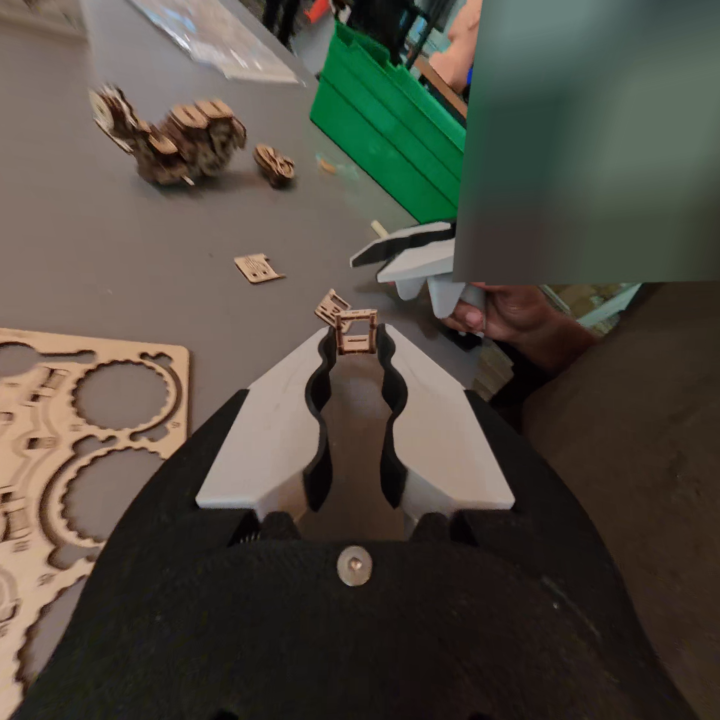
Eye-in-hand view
Give an estimate of the distance between point (80,488) and point (461,686). [centimetres] No need to be exact.
14 centimeters
Give an estimate of the distance between point (683,319) and point (69,344). [centimetres] No need to be exact.
32 centimeters
Give an estimate of the distance between point (518,386) and point (389,98). [centimetres] No need to be exact.
41 centimeters
What's the camera's distance to point (518,386)? [centimetres] No need to be exact.
41 centimeters
Which is closer to the camera if you compare point (389,98) and point (69,344)?
point (69,344)
Depth of point (446,623) from the viewer? [centimetres] No need to be exact.
4 centimeters
